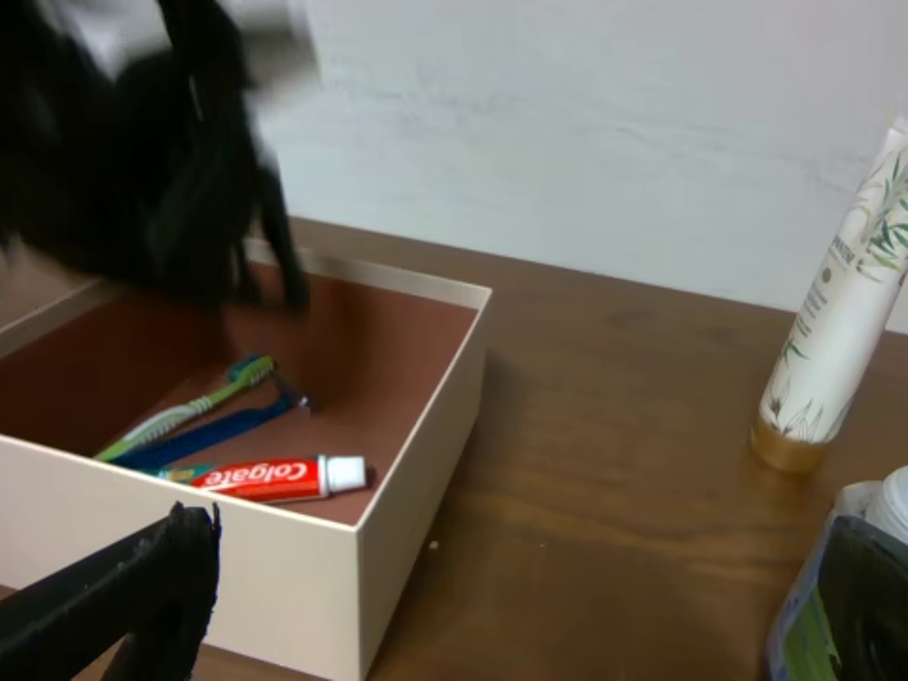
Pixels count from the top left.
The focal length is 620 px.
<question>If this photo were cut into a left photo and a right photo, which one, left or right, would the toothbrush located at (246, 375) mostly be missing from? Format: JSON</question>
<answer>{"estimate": "right"}</answer>
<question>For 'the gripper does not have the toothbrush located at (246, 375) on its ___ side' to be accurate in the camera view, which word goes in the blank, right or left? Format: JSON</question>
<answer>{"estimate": "right"}</answer>
